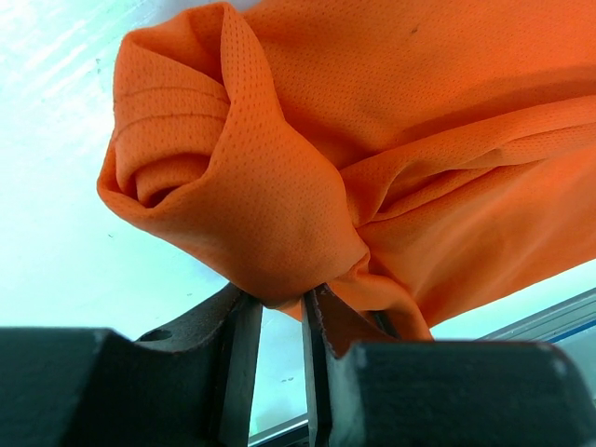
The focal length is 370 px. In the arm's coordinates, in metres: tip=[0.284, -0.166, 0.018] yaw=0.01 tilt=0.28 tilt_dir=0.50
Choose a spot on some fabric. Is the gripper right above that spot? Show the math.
Fabric: pixel (394, 153)
Going straight down, the gripper lands at: (282, 269)
Error right in the image ≈ 0.040 m
Error up in the image ≈ 0.048 m
Image right, in the arm's axes = (cos(yaw), sin(yaw)) = (cos(0.01), sin(0.01)) = (1.000, 0.010)
Image up, in the arm's axes = (-sin(yaw), cos(yaw)) = (-0.010, 1.000)
Move = error right * image right + error up * image up = 0.040 * (1.000, 0.010) + 0.048 * (-0.010, 1.000) = (0.040, 0.048) m
New position = tip + move = (0.284, -0.166) + (0.040, 0.048) = (0.324, -0.118) m
Length of the move = sqrt(0.040^2 + 0.048^2) = 0.062 m
Lined up (within 0.02 m)? 0.062 >= 0.02, so no
